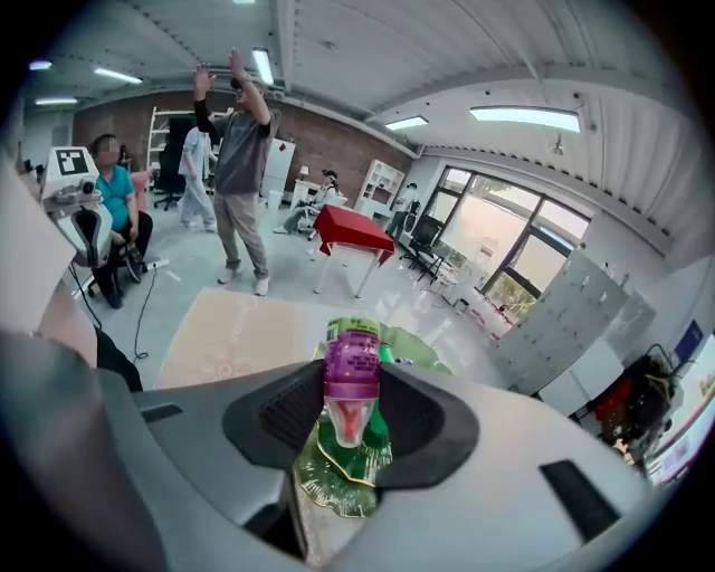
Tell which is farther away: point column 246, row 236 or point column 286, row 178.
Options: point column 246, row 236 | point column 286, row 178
point column 286, row 178
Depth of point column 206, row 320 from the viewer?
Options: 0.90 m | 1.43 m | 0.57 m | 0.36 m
0.36 m
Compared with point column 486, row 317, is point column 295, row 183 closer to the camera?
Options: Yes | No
No
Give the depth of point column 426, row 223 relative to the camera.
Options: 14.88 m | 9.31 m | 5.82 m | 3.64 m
3.64 m
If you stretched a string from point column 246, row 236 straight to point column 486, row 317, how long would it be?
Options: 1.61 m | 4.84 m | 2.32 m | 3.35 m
3.35 m
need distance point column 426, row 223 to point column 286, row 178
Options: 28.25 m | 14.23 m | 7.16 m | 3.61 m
3.61 m
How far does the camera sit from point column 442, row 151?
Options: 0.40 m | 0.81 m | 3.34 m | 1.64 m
3.34 m
